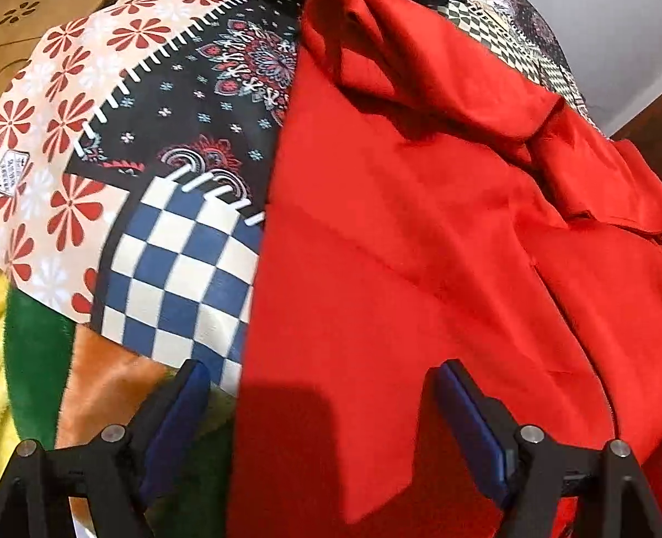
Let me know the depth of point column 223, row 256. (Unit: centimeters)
~12.4cm
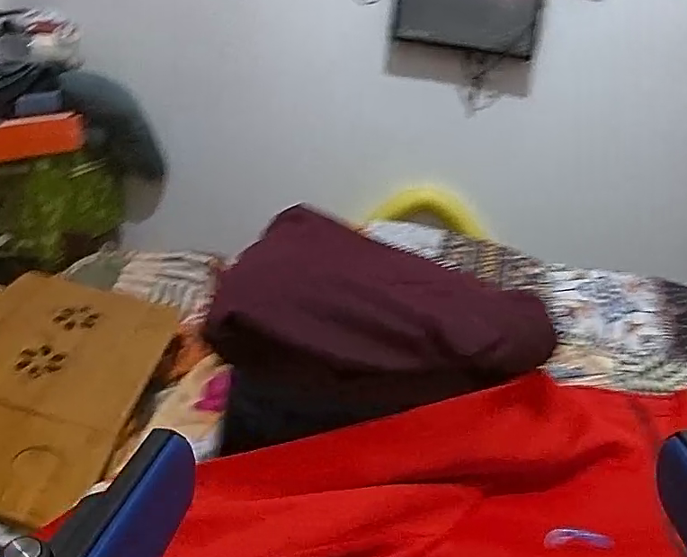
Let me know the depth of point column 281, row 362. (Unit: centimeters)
~40.5cm
